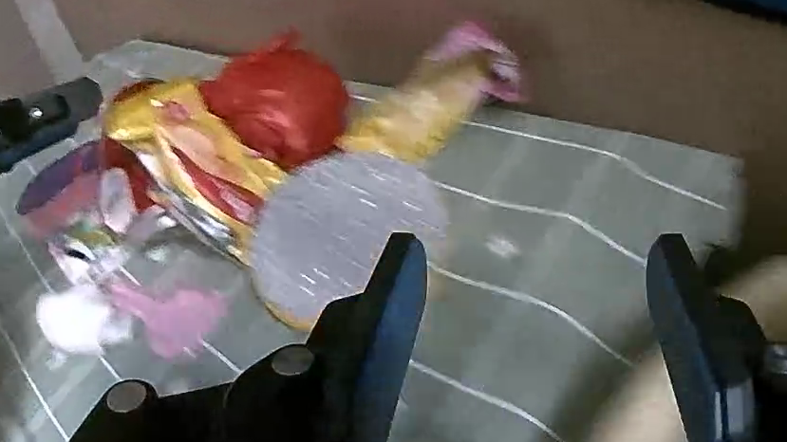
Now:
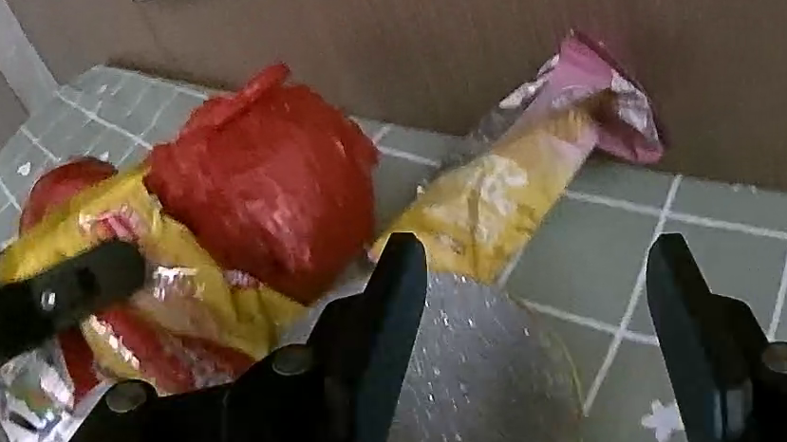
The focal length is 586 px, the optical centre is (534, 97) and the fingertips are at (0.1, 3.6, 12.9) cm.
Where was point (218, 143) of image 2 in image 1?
[248, 72]
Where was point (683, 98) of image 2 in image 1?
[543, 63]
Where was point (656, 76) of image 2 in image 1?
[526, 48]
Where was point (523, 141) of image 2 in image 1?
[439, 82]
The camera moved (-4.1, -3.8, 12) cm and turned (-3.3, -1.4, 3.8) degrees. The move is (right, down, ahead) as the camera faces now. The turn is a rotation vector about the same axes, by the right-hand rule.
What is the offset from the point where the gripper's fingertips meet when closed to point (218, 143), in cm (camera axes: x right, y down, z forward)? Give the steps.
Same point in image 1: (248, 72)
Lens distortion: significant, but it mostly cancels in the depth
With the camera's turn undone = (248, 72) rotated by (3.3, 1.4, -3.8) degrees = (263, 57)
Parallax in y = 57 - 143 = -86 px
Pixels from centre = 57 - 97 = -40 px
Depth = (focal length * move down - pixels from centre * move ahead) / parallax = (586 * (-3.8) - (-40) * 12) / (-86) = (-2226.8 - (-480)) / (-86) = -1746.8 / (-86) = 20.3 cm
Right of the camera: about -12.3 cm
Down from the camera: about 1.8 cm
Offset = (right, down, depth) - fingertips = (-12.3, 1.8, 20.3) - (0.1, 3.6, 12.9) = (-12.4, -1.8, 7.4) cm
Between the fingers? no
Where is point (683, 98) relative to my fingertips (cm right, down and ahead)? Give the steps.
Same point in image 1: (543, 63)
Lens distortion: small
With the camera's turn undone = (543, 63) rotated by (3.3, 1.4, -3.8) degrees = (554, 28)
Parallax in x = 554 - 683 = -129 px
Pixels from centre = 554 - 534 = 20 px
Depth = (focal length * move right - pixels from centre * move ahead) / parallax = (586 * (-4.1) - 20 * 12) / (-129) = (-2402.6 - 240) / (-129) = -2642.6 / (-129) = 20.5 cm
Right of the camera = (x - centre x) * depth / focal length = (683 - 534) * 20.5 / 586 = 5.2 cm
Down from the camera = (y - centre y) * depth / focal length = (98 - 97) * 20.5 / 586 = 0.0 cm
Offset = (right, down, depth) - fingertips = (5.2, 0.0, 20.5) - (0.1, 3.6, 12.9) = (5.1, -3.6, 7.6) cm
Between the fingers? no
